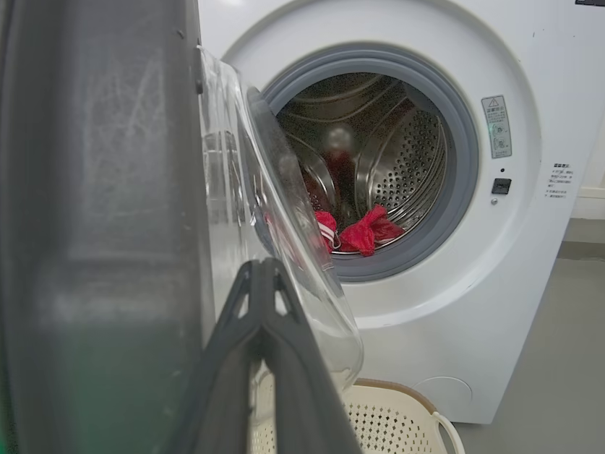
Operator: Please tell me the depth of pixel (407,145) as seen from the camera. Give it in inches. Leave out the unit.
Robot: 29.5
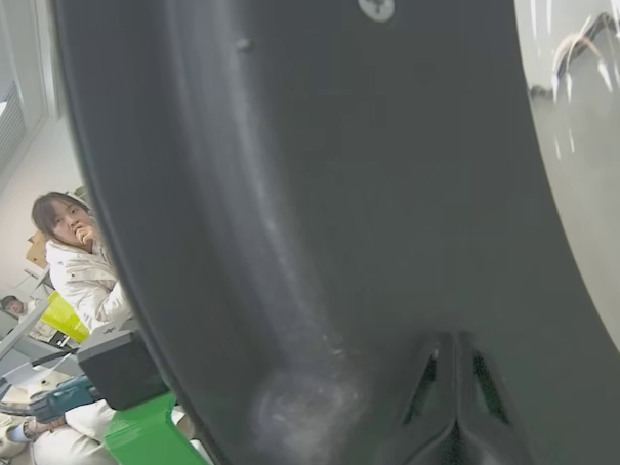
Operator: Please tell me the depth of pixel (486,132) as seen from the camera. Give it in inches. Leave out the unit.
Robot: 4.9
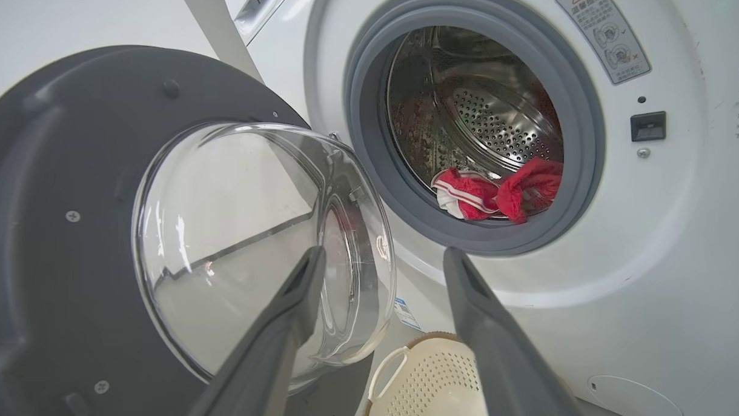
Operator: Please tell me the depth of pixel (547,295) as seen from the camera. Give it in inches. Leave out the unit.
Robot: 14.6
